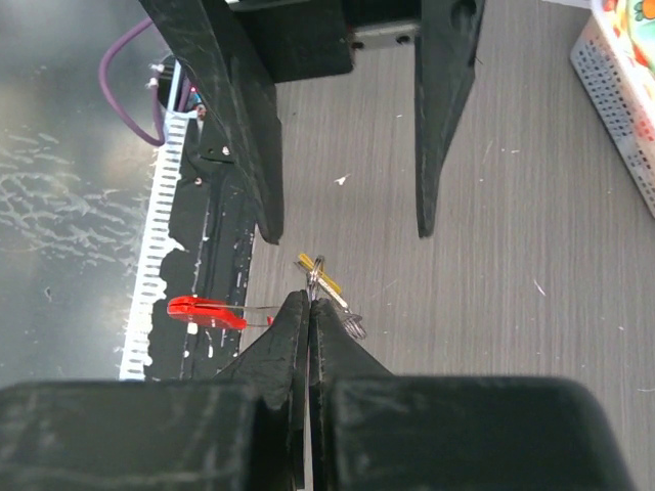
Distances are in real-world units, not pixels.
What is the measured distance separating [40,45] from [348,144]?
40.4 centimetres

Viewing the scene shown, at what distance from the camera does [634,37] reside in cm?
56.2

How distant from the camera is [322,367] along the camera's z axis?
0.278ft

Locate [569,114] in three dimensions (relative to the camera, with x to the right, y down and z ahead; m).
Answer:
(0.341, -0.185, 0.629)

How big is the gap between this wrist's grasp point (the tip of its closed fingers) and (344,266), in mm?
401

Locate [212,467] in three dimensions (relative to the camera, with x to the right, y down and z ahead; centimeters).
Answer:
(-0.8, 1.6, 3.1)

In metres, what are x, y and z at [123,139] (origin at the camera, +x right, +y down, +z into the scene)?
(-0.250, -0.130, 0.536)

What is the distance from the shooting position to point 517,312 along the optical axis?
0.57 m

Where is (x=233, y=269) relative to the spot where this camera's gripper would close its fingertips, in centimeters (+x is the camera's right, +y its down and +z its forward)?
(-10.7, 0.9, 38.1)

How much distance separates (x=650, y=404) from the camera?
57.3cm

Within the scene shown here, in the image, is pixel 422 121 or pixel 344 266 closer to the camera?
pixel 422 121

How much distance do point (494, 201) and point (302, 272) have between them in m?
0.27

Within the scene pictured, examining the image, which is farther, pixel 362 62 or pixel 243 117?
pixel 362 62

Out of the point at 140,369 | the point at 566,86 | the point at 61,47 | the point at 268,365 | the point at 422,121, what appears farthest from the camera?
the point at 566,86

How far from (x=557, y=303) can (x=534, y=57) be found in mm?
349

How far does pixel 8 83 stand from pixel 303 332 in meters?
0.61

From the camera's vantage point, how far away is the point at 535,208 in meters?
0.60

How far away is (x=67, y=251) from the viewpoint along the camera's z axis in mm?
504

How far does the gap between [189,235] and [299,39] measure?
38.7 cm

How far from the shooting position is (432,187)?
6.49 inches

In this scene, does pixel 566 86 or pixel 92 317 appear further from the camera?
pixel 566 86

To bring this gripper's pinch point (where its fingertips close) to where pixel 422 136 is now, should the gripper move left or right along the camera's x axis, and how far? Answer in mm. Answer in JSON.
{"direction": "right", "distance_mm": 39}

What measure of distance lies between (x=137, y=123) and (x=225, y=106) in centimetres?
44.6

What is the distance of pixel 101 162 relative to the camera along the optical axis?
528 millimetres

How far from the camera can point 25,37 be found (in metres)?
0.54

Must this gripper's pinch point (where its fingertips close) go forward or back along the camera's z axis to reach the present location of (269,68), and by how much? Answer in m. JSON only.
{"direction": "forward", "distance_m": 0.047}

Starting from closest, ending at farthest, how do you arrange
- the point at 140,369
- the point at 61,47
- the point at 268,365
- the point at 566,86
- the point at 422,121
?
the point at 268,365, the point at 422,121, the point at 140,369, the point at 61,47, the point at 566,86
